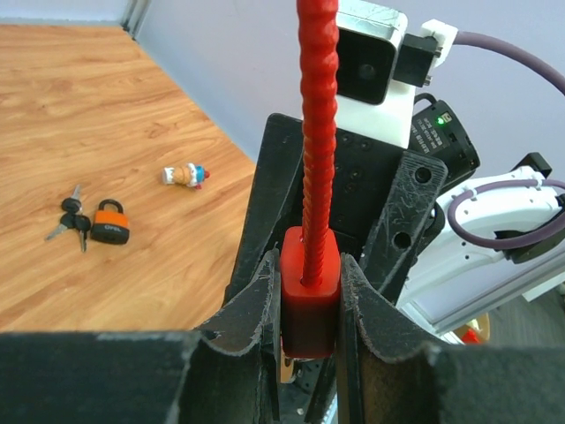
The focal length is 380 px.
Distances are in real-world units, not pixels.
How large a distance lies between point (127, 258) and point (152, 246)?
0.144ft

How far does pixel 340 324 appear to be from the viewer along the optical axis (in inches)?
4.15

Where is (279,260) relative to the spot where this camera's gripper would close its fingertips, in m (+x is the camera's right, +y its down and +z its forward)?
(-0.013, -0.003, -0.020)

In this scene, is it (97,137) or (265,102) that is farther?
(265,102)

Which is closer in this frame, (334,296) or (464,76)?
(334,296)

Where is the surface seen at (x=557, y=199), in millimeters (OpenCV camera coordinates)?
(299, -14, 387)

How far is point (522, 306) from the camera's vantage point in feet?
11.103

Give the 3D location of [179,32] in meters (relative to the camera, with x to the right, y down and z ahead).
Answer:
(-0.233, -0.410, 0.894)

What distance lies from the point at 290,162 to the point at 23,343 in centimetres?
15.0

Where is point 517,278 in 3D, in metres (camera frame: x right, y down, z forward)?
(0.490, 0.139, 0.749)

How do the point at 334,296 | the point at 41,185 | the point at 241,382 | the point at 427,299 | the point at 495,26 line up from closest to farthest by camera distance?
the point at 241,382
the point at 334,296
the point at 41,185
the point at 495,26
the point at 427,299

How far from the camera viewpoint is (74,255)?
20.01 inches

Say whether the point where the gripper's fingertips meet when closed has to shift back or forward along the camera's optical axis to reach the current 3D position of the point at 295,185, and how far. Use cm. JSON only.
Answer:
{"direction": "forward", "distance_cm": 2.9}

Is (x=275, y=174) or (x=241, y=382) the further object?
(x=275, y=174)

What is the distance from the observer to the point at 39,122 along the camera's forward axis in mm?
604

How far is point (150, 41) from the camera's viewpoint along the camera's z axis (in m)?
0.938

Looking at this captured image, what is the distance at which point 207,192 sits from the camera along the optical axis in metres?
0.718

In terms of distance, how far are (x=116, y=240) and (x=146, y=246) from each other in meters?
0.046

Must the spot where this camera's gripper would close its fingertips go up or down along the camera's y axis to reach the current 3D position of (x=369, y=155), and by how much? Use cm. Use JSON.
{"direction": "up", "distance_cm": 4.7}

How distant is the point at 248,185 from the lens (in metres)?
0.800

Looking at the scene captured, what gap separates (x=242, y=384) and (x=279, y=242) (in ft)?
0.364

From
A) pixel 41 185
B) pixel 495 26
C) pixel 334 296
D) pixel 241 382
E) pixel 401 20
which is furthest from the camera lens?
pixel 495 26

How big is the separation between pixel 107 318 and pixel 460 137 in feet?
1.461

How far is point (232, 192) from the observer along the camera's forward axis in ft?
2.483

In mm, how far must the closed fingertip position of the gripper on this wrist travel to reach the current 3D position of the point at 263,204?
40

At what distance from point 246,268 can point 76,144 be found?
1.832 feet

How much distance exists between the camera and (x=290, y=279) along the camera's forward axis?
0.115 m
